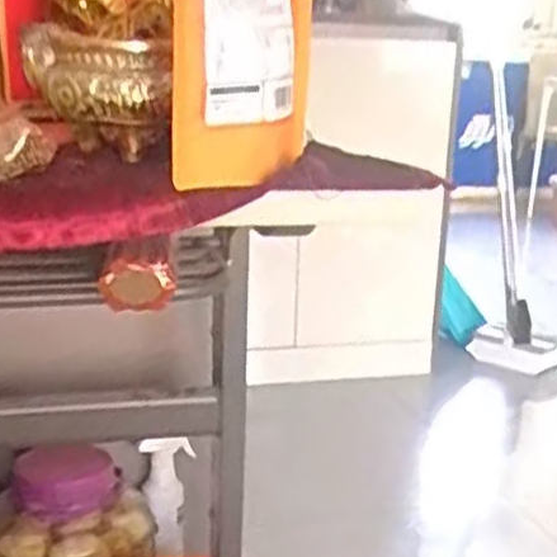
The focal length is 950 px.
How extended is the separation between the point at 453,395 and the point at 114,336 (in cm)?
148.7

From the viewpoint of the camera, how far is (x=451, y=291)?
2.613 m

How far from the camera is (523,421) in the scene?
2.345m

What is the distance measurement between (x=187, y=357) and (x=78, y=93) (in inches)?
18.78

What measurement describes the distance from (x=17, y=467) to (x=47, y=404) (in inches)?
4.47

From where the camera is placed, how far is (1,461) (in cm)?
106.4

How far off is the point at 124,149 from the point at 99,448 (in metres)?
0.432

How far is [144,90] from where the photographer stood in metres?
0.761

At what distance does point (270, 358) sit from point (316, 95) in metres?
0.645

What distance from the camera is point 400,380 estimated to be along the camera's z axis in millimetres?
2450

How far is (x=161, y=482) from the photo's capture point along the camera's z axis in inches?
47.93

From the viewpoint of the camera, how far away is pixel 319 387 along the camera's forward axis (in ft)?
7.894

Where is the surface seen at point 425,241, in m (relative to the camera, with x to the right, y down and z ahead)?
(0.372, -0.090, 2.402)

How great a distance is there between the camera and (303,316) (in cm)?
240.8

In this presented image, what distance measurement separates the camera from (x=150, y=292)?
30.36 inches

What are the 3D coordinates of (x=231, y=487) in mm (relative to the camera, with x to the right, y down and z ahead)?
(-56, 249, 1105)

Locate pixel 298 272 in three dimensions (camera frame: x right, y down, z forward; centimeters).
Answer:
(5.0, -1.3, 232.0)

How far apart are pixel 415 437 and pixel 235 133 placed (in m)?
1.903
